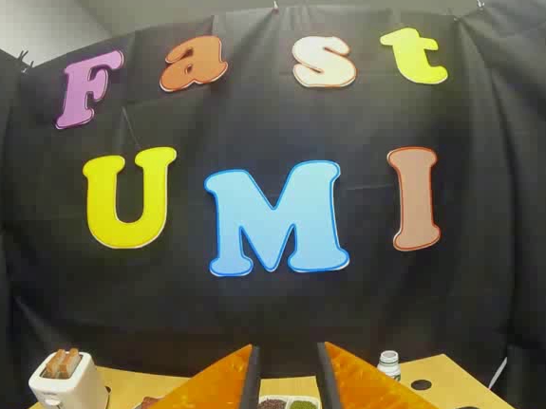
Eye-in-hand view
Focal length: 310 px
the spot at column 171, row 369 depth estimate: 661 millimeters
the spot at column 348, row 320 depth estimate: 672 millimeters
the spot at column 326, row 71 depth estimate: 687 millimeters
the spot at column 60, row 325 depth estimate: 651 millimeters
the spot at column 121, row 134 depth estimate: 680 millimeters
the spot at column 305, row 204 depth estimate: 673 millimeters
